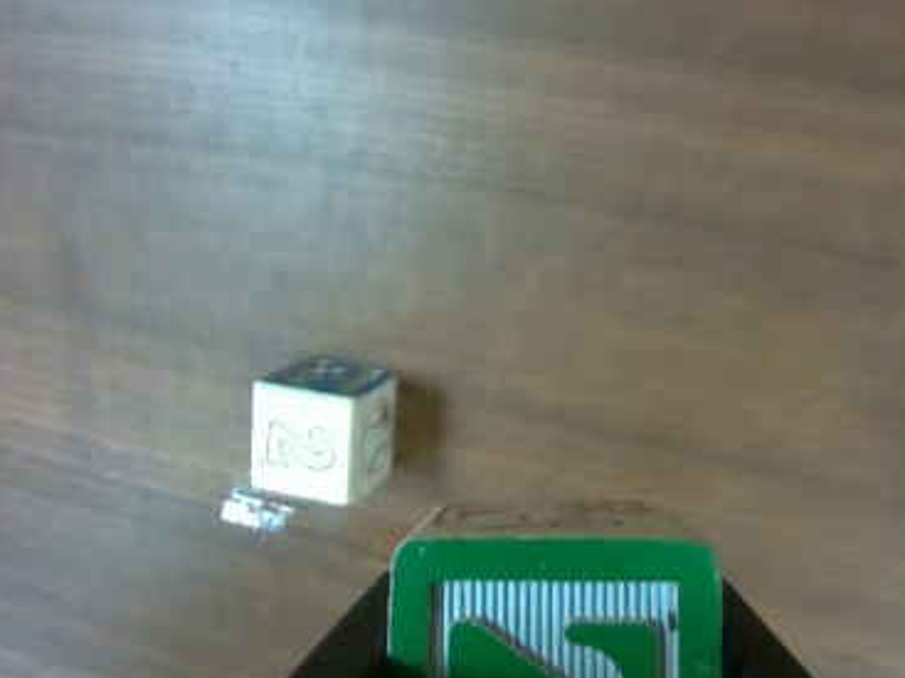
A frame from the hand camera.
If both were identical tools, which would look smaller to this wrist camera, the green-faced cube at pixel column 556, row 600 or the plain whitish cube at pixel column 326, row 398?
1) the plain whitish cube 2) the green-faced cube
1)
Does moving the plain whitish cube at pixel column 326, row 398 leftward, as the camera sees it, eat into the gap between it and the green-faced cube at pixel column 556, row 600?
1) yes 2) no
2)
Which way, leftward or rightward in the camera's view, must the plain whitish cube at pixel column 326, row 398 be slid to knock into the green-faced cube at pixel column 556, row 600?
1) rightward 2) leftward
1)
